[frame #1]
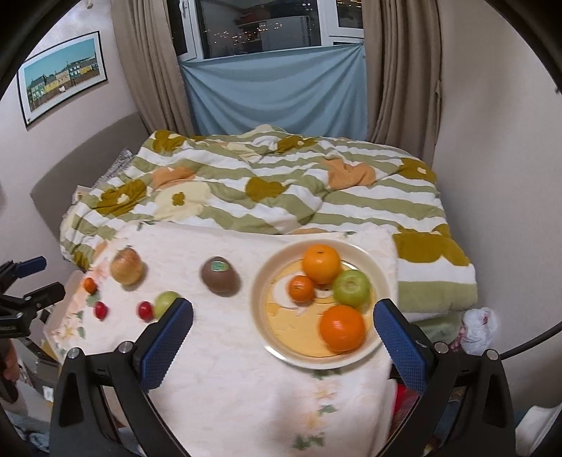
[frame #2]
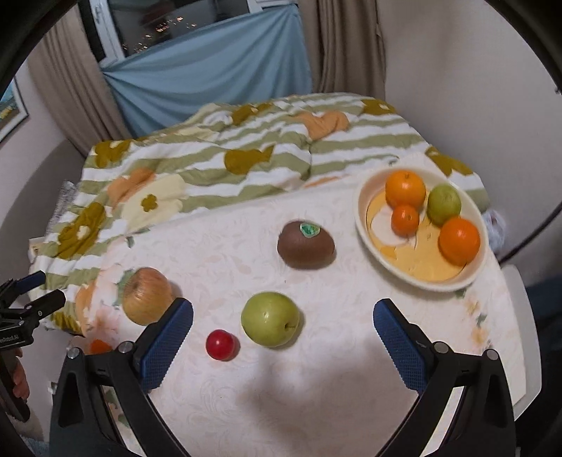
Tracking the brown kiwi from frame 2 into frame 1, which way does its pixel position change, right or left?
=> left
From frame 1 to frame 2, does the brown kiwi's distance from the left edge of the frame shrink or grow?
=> grow
